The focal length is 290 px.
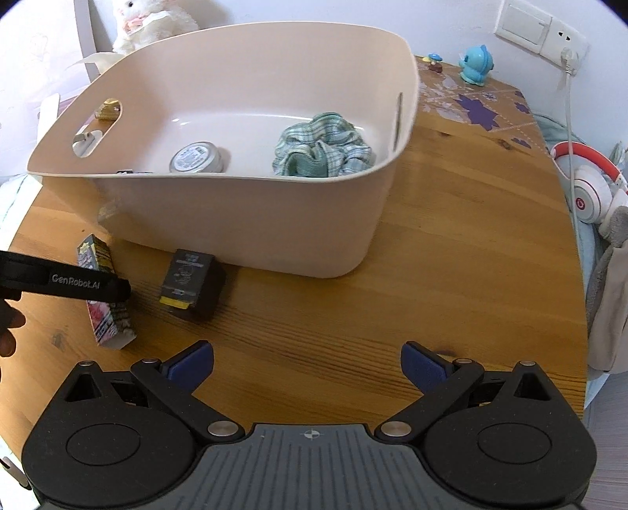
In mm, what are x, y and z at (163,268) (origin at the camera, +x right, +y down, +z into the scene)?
(-121, -13, 224)

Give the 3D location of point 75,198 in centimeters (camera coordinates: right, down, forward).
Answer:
(-15.8, -5.8, 14.6)

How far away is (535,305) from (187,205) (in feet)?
0.876

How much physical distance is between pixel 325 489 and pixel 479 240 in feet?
0.787

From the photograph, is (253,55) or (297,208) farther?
(253,55)

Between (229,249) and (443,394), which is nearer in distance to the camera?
(443,394)

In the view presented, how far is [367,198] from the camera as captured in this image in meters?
0.121

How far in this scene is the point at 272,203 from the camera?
4.73 inches

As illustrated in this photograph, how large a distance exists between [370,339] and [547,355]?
15.9 centimetres

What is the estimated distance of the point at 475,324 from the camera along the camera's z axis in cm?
19.6

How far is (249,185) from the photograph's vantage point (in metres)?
0.109

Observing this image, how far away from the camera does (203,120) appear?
0.287 metres

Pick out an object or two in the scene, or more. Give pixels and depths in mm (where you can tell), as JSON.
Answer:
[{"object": "wall socket", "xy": [541, 28]}, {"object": "tub", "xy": [251, 219], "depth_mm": 137}, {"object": "box", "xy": [104, 319], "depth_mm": 181}, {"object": "round tin", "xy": [196, 156], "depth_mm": 243}, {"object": "plush toy", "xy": [145, 23]}, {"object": "green checked cloth", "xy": [322, 151], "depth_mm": 220}]

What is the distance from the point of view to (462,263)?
214mm

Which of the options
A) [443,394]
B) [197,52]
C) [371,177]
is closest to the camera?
[443,394]

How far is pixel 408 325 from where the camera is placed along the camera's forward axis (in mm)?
198

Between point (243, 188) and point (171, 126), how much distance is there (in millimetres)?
271

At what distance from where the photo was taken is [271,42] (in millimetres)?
198
